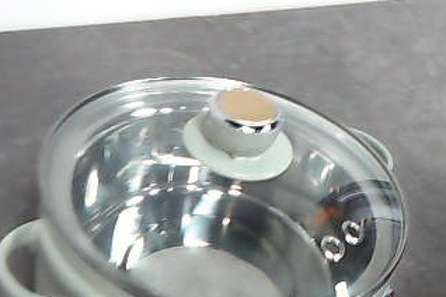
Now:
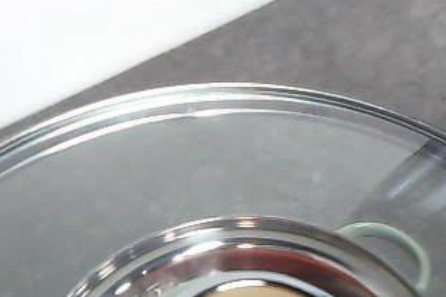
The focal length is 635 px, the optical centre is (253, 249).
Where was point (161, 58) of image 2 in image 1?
[197, 19]
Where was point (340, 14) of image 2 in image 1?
[355, 32]
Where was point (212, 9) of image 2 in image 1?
out of view
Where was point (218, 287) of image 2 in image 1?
moved
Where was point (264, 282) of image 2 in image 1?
moved
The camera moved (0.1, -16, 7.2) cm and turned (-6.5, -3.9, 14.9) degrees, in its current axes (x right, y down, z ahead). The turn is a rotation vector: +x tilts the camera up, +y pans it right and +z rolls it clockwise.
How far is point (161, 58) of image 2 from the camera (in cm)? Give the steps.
In image 1: (197, 19)
Lens distortion: small
With the camera's turn undone = (197, 19) rotated by (6.5, 3.9, -14.9) degrees = (169, -46)
Disparity in y = -46 - 58 = -104 px
Pixels from centre = -46 - 249 = -295 px
Depth = (focal length * move down - pixels from centre * move ahead) / disparity = (635 * (-16) - (-295) * 7.2) / (-104) = (-10160 - (-2124)) / (-104) = -8036 / (-104) = 77.3 cm
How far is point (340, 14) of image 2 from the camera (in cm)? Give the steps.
In image 1: (355, 32)
Lens distortion: small
With the camera's turn undone = (355, 32) rotated by (6.5, 3.9, -14.9) degrees = (333, -80)
Disparity in y = -80 - 14 = -94 px
Pixels from centre = -80 - 249 = -329 px
Depth = (focal length * move down - pixels from centre * move ahead) / disparity = (635 * (-16) - (-329) * 7.2) / (-94) = (-10160 - (-2368.8)) / (-94) = -7791.2 / (-94) = 82.9 cm
